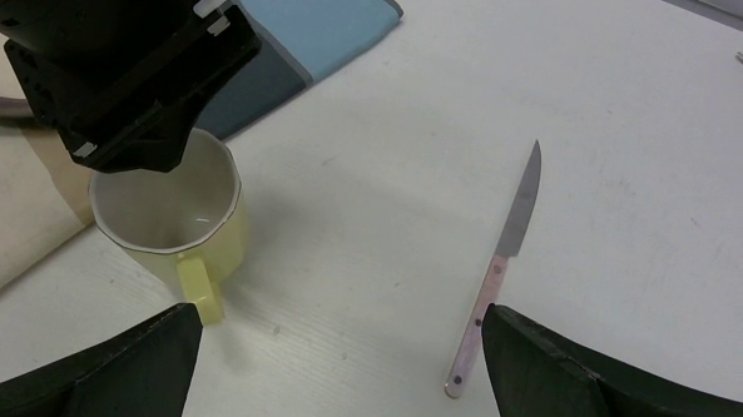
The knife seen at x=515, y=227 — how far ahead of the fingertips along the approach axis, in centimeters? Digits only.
19.1
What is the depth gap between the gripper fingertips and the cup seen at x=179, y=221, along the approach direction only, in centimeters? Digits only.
16.3
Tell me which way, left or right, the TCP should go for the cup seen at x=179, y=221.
left
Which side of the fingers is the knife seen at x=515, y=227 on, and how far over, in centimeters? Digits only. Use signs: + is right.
+14.2
